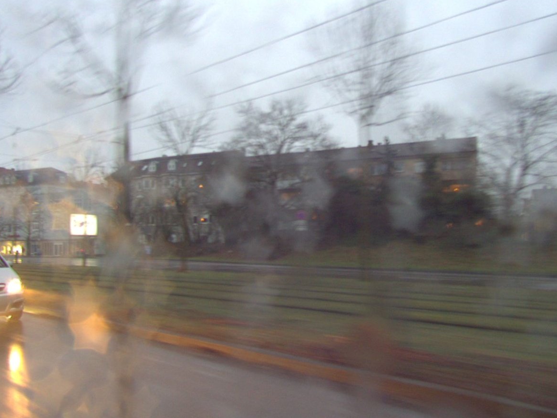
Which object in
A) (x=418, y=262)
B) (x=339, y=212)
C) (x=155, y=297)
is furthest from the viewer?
(x=339, y=212)

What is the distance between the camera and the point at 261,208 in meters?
46.0

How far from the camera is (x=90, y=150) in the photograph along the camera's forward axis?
31.7 metres

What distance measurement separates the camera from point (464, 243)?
26274mm

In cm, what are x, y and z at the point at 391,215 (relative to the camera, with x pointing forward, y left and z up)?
(3103, -740, -46)

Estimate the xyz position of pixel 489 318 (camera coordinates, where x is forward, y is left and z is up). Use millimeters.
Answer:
(8060, -3634, -1840)

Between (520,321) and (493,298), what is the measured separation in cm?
369

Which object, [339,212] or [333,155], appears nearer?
[339,212]

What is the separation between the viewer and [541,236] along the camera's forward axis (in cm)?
2409

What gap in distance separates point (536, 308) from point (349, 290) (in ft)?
17.7

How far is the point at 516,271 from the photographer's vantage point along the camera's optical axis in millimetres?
21038

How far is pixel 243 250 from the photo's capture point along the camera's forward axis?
43.1 m

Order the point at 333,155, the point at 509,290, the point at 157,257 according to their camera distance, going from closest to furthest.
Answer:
the point at 509,290 < the point at 333,155 < the point at 157,257

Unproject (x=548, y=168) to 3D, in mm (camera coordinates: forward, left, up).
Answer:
(36672, -20915, 3034)

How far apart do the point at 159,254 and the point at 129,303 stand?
4027 cm

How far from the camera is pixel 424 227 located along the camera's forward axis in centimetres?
2961

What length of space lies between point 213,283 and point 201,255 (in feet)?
97.6

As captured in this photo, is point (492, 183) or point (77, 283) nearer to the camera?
point (77, 283)

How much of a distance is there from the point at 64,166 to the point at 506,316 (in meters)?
29.6

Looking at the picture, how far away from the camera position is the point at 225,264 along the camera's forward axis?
117ft

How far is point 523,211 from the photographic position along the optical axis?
26.0 m

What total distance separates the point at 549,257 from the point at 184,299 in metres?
18.5

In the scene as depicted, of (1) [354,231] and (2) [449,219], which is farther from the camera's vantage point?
(1) [354,231]
